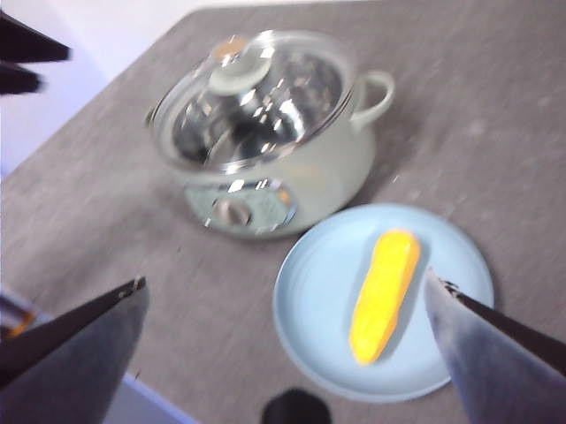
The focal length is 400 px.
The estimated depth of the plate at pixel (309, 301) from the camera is 41 cm.
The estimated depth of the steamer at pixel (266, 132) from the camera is 54 cm.
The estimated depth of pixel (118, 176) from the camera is 66 cm.
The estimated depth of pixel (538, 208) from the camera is 41 cm.
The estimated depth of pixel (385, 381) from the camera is 34 cm.
